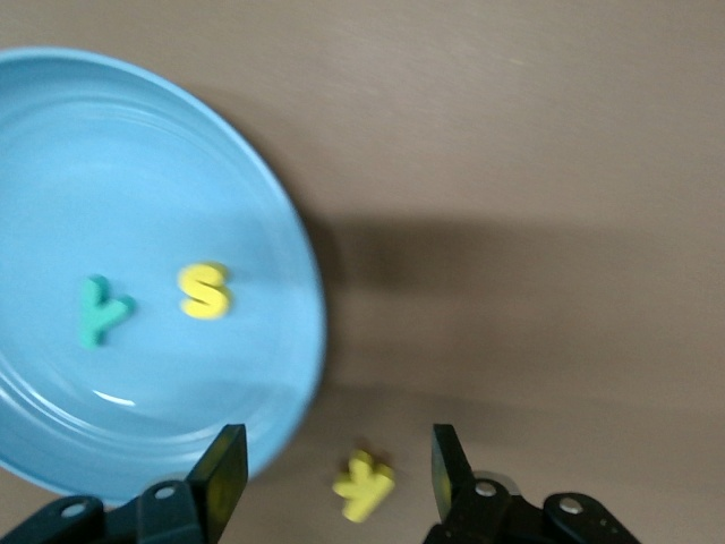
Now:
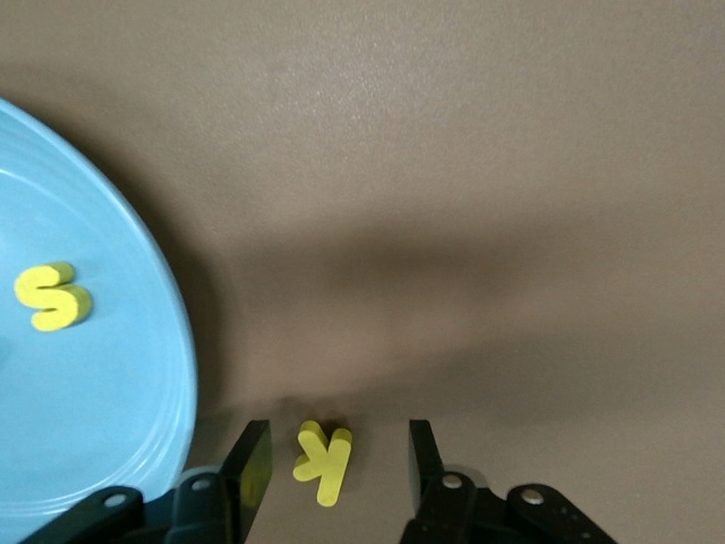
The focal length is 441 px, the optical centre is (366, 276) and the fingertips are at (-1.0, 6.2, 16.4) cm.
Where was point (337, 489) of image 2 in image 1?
[368, 512]
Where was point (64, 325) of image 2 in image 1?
[206, 317]
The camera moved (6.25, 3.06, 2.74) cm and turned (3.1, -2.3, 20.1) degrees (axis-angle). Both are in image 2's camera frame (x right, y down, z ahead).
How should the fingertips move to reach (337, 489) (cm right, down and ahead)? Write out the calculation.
Same point in image 1: (368, 512)
Lens distortion: small
Without the rotation = (368, 512) rotated by (-3.1, 2.3, -20.1) degrees = (474, 525)
Parallax in x = 474 - 337 = 137 px
Pixels from centre = 474 - 366 = 108 px
Depth = (focal length × move right - pixels from centre × move ahead) / parallax = (441 × 6.25 - 108 × 2.74) / 137 = (2756.25 - 295.92) / 137 = 2460.33 / 137 = 18.0 cm
Right of the camera = (x - centre x) × depth / focal length = (337 - 366) × 18.0 / 441 = -1.2 cm
Down from the camera = (y - centre y) × depth / focal length = (489 - 276) × 18.0 / 441 = 8.7 cm
Offset = (right, down, depth) - fingertips = (-1.2, 8.7, 18.0) - (-1.0, 6.2, 16.4) = (-0.2, 2.5, 1.6) cm
Between the fingers? no
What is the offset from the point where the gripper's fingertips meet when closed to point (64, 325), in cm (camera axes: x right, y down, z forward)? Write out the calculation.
Same point in image 1: (206, 317)
Lens distortion: small
Without the rotation = (206, 317) rotated by (-3.1, 2.3, -20.1) degrees = (252, 389)
Parallax in x = 252 - 64 = 188 px
Pixels from centre = 252 - 366 = -114 px
Depth = (focal length × move right - pixels from centre × move ahead) / parallax = (441 × 6.25 - (-114) × 2.74) / 188 = (2756.25 - (-312.36)) / 188 = 3068.61 / 188 = 16.3 cm
Right of the camera = (x - centre x) × depth / focal length = (64 - 366) × 16.3 / 441 = -11.2 cm
Down from the camera = (y - centre y) × depth / focal length = (325 - 276) × 16.3 / 441 = 1.8 cm
Offset = (right, down, depth) - fingertips = (-11.2, 1.8, 16.3) - (-1.0, 6.2, 16.4) = (-10.2, -4.4, -0.1) cm
Between the fingers? no
